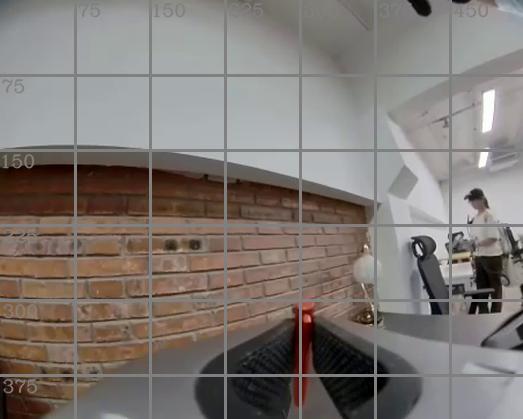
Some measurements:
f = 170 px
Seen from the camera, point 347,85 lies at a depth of 140.9 cm.
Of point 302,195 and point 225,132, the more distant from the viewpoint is point 302,195.
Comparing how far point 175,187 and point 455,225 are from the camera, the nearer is point 175,187.
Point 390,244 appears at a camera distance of 88.3 cm.
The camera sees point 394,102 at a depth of 98.9 cm.
